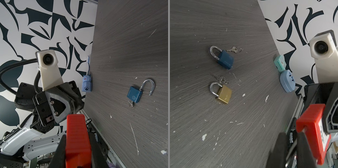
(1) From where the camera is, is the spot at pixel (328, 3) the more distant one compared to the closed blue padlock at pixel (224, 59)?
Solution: yes
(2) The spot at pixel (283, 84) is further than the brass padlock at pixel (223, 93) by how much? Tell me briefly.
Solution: Looks like 10.3 in.
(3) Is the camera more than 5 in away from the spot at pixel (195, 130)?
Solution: yes
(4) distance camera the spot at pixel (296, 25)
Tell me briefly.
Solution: Approximately 25.4 in.
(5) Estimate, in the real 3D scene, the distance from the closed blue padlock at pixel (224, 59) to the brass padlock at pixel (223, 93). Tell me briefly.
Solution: ~3.3 in
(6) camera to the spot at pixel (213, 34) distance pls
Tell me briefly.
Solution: Estimated at 14.4 in.
